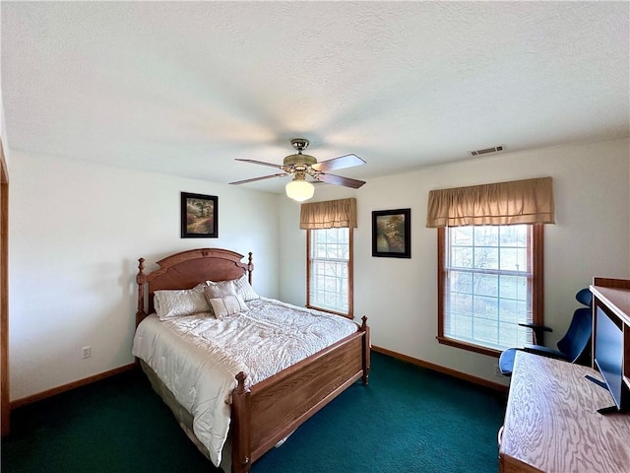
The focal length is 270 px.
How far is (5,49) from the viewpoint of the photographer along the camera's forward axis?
1239mm

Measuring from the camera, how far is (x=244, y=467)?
174 cm

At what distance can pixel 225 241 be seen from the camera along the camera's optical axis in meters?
4.31

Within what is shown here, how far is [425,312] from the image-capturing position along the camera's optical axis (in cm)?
340

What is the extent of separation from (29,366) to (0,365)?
1.99 feet

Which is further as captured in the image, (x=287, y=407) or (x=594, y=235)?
(x=594, y=235)

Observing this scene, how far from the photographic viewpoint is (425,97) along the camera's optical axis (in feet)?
5.53

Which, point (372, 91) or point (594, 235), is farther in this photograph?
point (594, 235)

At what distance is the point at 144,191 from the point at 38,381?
2.24 meters

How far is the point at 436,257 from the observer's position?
3312mm

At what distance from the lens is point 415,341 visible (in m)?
3.48

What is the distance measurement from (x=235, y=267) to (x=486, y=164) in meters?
3.66

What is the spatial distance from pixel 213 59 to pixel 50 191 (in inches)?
107

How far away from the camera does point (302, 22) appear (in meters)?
1.10

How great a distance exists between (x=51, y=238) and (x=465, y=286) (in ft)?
14.9

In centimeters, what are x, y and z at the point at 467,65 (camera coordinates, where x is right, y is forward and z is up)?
(78, 137, 87)

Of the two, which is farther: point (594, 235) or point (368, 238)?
point (368, 238)

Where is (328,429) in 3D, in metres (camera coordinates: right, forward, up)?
(0.11, 2.30, -1.65)

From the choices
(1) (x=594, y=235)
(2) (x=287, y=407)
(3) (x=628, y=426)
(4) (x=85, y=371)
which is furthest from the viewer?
(4) (x=85, y=371)

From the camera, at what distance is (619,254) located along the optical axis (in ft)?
7.64

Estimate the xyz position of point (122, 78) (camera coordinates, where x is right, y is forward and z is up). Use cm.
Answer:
(-106, 148, 87)

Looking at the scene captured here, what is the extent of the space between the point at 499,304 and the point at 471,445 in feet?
4.75

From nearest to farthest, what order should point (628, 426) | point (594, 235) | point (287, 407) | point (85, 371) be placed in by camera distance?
point (628, 426)
point (287, 407)
point (594, 235)
point (85, 371)
